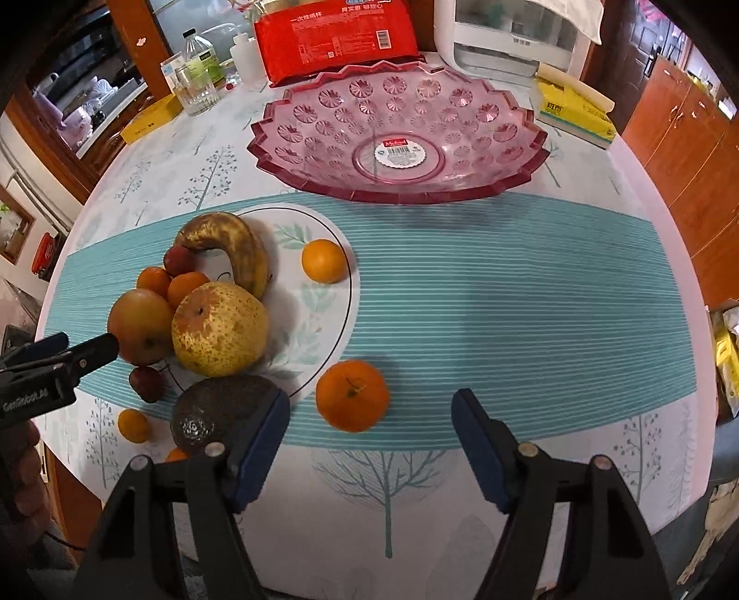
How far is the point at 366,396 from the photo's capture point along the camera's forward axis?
0.155 metres

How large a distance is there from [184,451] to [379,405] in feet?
0.448

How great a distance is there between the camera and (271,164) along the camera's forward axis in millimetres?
183

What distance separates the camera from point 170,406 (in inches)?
7.65

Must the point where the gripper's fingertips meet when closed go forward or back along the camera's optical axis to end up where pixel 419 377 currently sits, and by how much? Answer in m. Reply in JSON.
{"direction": "forward", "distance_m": 0.062}

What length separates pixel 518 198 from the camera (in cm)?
24.0

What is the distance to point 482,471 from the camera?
0.252 feet

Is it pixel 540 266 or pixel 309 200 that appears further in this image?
pixel 309 200

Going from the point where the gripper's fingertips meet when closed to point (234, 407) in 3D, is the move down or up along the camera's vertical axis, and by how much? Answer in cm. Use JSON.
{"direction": "down", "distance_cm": 1.9}

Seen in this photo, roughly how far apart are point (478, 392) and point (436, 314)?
6.5 cm

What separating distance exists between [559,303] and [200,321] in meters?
0.270

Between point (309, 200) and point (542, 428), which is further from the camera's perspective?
point (309, 200)

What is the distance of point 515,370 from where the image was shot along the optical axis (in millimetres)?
186

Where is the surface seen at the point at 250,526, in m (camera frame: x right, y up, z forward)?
(-0.093, -0.161, 0.158)

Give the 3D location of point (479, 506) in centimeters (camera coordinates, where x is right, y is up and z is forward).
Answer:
(7.7, -13.2, 15.5)

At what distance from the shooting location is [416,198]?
0.519ft

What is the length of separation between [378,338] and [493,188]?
0.432ft

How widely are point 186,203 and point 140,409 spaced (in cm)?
24.7

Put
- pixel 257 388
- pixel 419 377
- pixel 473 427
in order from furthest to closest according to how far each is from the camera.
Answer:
pixel 419 377 → pixel 257 388 → pixel 473 427

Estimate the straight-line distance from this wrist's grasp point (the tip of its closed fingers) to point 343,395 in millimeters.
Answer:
31

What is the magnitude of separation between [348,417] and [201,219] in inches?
8.81

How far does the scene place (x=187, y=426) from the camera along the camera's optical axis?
141mm

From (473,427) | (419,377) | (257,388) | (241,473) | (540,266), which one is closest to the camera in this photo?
(241,473)

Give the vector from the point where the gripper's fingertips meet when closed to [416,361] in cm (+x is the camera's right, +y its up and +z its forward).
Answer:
(3.2, 0.6, 6.6)

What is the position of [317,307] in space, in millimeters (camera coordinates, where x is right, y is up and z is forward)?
(-41, 8, 215)

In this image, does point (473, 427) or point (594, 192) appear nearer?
point (473, 427)

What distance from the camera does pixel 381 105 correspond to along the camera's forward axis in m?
0.277
